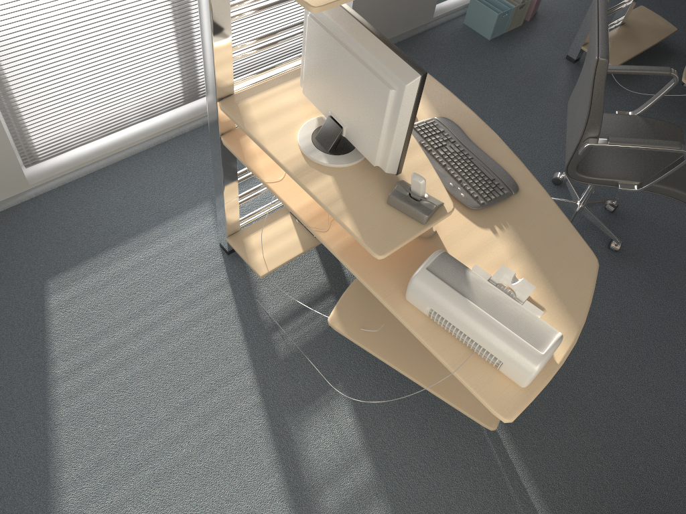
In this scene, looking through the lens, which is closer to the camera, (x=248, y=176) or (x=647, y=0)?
(x=248, y=176)

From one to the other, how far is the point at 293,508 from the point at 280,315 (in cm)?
80

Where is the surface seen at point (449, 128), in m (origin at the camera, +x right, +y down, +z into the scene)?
(0.42, -0.50, 2.31)

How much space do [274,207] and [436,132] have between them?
89 cm

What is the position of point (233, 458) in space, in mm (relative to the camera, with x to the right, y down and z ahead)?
(-406, 748, 2200)

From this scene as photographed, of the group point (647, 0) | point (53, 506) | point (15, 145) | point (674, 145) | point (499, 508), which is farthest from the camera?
point (647, 0)

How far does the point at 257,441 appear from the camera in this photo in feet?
7.38

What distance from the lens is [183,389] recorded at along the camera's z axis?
2.34 m

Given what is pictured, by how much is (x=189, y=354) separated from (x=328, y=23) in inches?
55.5

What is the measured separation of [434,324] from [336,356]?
2.65 ft

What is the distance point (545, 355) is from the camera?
5.19 feet

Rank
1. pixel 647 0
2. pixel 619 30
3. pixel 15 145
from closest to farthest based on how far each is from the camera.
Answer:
1. pixel 15 145
2. pixel 619 30
3. pixel 647 0

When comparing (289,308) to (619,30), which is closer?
(289,308)

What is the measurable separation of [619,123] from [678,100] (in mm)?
1468

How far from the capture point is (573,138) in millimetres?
2582

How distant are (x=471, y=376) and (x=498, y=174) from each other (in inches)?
33.0

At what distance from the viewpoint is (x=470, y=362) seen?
1718 millimetres

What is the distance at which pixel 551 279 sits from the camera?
6.36ft

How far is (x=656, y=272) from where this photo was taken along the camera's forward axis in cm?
299

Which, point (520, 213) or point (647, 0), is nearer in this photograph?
point (520, 213)

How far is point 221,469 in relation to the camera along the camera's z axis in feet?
7.13

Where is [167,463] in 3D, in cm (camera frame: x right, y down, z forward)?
(-64, 75, 216)

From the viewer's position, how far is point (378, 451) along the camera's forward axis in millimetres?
2275
